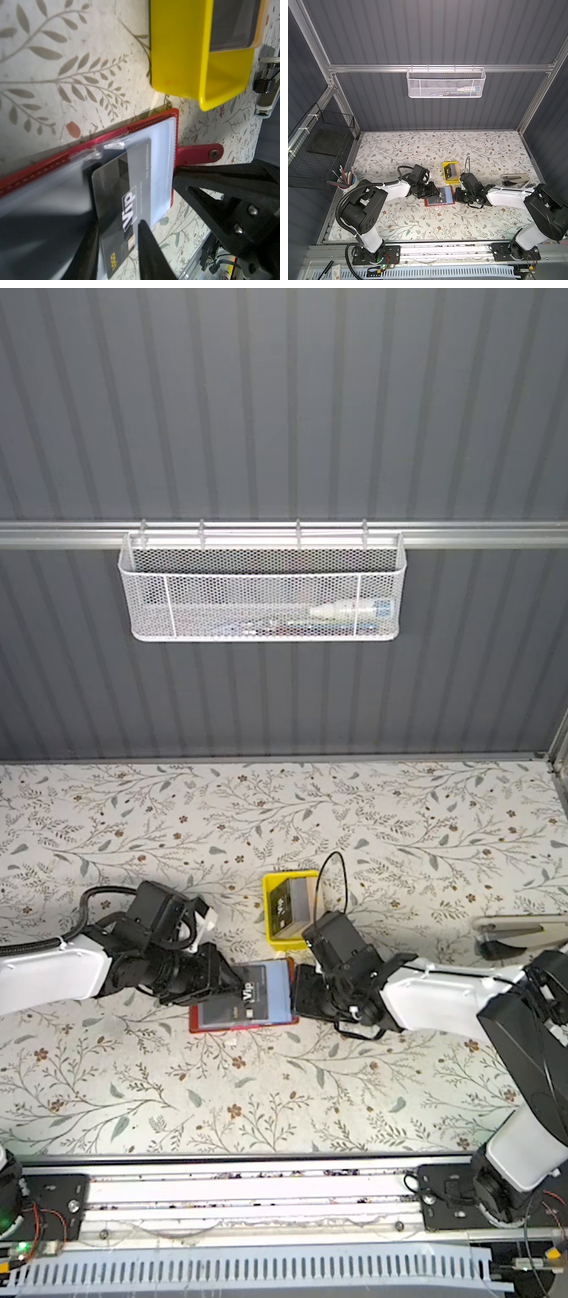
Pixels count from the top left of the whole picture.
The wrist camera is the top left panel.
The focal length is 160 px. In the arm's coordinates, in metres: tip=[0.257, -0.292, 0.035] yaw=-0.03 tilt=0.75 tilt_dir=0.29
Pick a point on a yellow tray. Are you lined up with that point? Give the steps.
Yellow tray: at (180, 60)
Spot straight below the gripper: (111, 223)
Offset right in the image ≈ 0.037 m
Offset up in the image ≈ 0.091 m
Image right, in the arm's axes = (cos(yaw), sin(yaw)) = (cos(-0.03), sin(-0.03)) = (1.000, -0.030)
Image up, in the arm's axes = (-sin(yaw), cos(yaw)) = (0.030, 1.000)
Move = offset right · image right + offset up · image up = 0.037 · (1.000, -0.030) + 0.091 · (0.030, 1.000) = (0.040, 0.090) m
Goal = tip + move = (0.257, -0.292) + (0.040, 0.090) = (0.297, -0.202) m
Distance to move = √(0.040² + 0.090²) = 0.098 m
Lined up (within 0.02 m)? 0.098 ≥ 0.02, so no
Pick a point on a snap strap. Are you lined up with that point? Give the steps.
Snap strap: at (202, 153)
Spot straight below the gripper: (111, 223)
Offset right in the image ≈ 0.102 m
Offset up in the image ≈ 0.023 m
Image right, in the arm's axes = (cos(yaw), sin(yaw)) = (cos(-0.03), sin(-0.03)) = (1.000, -0.030)
Image up, in the arm's axes = (-sin(yaw), cos(yaw)) = (0.030, 1.000)
Move = offset right · image right + offset up · image up = 0.102 · (1.000, -0.030) + 0.023 · (0.030, 1.000) = (0.103, 0.020) m
Goal = tip + move = (0.257, -0.292) + (0.103, 0.020) = (0.360, -0.272) m
Distance to move = √(0.103² + 0.020²) = 0.105 m
Lined up (within 0.02 m)? 0.105 ≥ 0.02, so no
